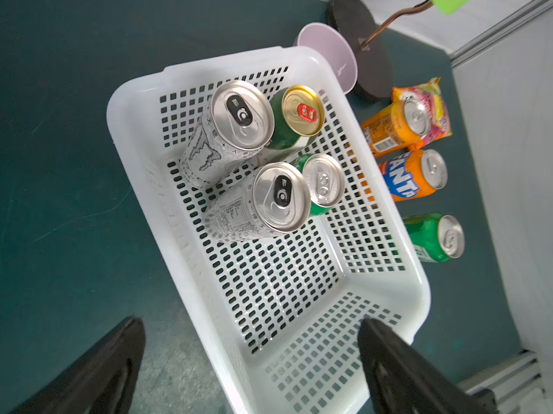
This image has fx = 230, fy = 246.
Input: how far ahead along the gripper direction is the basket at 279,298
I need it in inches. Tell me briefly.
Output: 6.5 inches forward.
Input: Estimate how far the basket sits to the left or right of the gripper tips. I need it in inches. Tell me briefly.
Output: 1.5 inches right or so.
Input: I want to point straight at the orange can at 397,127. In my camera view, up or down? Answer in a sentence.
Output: It's up.
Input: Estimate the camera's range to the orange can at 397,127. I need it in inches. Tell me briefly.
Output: 12.6 inches, roughly.
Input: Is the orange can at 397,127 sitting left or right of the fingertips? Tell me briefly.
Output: right
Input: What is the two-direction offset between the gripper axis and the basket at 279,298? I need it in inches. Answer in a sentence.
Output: Shift 1.5 inches right and 6.6 inches down.
